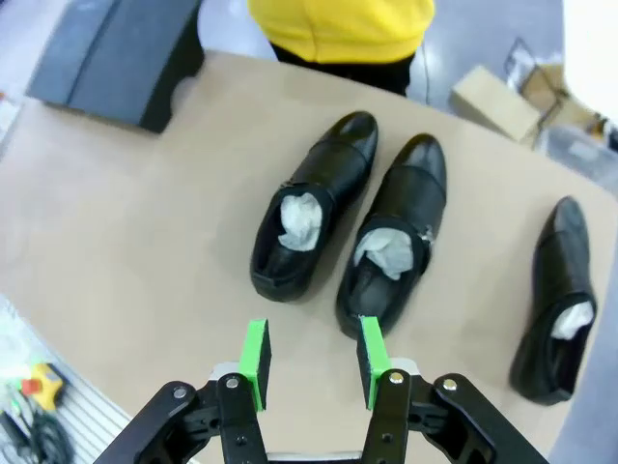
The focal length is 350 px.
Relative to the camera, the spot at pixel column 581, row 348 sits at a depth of 29.9 cm.
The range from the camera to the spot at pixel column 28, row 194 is 55.4 cm.
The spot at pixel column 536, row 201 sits 41.7 cm from the camera.
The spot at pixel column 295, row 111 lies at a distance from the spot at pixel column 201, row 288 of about 29.0 cm.
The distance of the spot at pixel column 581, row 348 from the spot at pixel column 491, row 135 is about 31.7 cm.
